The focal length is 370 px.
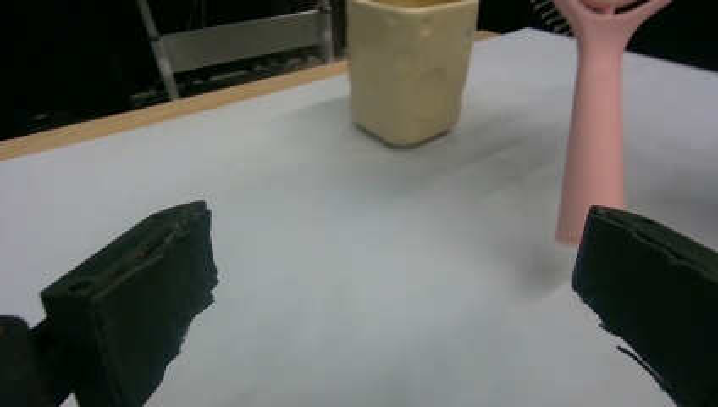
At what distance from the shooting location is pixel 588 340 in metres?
0.181

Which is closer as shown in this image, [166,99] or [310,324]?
[310,324]

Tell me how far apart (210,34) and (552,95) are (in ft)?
4.970

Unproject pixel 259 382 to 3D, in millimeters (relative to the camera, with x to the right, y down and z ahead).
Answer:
(-45, 81, 167)

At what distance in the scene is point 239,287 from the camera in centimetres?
20.8

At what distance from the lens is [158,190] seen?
279mm

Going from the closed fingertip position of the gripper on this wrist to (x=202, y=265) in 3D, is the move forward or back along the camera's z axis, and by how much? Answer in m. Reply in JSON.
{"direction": "back", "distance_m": 0.032}

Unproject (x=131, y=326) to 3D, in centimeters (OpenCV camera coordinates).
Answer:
(-3.8, 2.0, 6.0)

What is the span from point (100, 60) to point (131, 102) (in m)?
0.175

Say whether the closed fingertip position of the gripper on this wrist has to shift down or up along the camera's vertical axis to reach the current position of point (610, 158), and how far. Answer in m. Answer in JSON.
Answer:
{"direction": "up", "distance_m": 0.030}

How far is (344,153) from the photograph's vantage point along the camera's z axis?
0.317 meters

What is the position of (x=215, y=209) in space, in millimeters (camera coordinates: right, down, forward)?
(-102, 4, 261)

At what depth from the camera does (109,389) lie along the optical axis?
2.25 inches

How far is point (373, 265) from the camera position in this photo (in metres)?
0.220

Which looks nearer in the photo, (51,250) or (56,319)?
(56,319)

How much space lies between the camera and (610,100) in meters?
0.182

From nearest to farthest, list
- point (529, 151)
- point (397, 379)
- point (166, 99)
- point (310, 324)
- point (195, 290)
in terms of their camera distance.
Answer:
point (195, 290) → point (397, 379) → point (310, 324) → point (529, 151) → point (166, 99)

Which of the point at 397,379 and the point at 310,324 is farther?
the point at 310,324

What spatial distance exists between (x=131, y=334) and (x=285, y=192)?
0.217 meters

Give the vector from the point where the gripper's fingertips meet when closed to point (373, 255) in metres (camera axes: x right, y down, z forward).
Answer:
(-0.001, 0.024, 0.112)

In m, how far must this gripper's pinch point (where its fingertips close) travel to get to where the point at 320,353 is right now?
0.095

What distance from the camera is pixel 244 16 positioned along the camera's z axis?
1.711 meters

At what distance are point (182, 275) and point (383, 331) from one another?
132 millimetres

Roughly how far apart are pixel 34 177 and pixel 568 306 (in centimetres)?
39.3

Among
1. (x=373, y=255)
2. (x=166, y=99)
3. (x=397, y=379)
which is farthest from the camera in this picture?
(x=166, y=99)

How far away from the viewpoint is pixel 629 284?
0.247 ft

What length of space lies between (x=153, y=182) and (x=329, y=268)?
16.9cm
